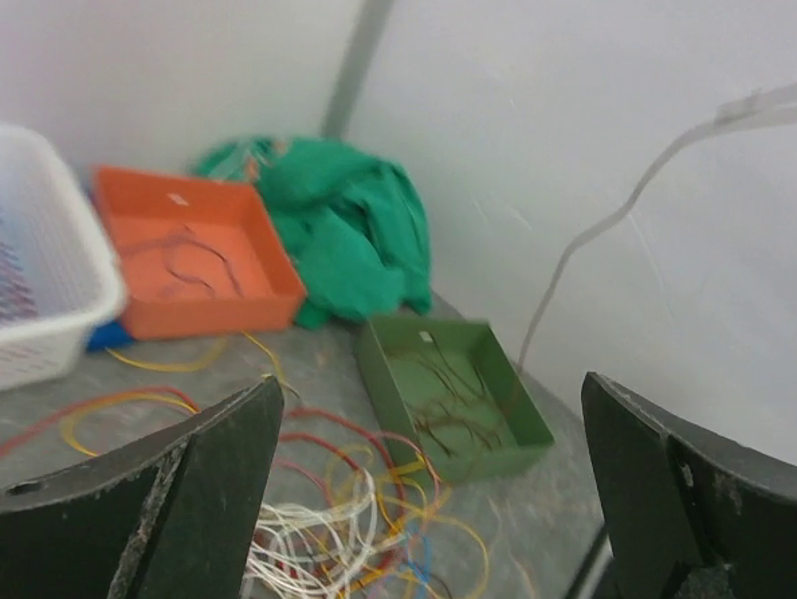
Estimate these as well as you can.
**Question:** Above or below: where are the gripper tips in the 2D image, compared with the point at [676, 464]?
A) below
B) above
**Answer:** B) above

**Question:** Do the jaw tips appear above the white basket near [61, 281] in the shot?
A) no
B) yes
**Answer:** A) no

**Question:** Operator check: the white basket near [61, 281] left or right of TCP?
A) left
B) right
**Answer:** A) left

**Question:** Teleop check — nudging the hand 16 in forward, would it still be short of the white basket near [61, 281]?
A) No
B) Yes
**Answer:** A) No

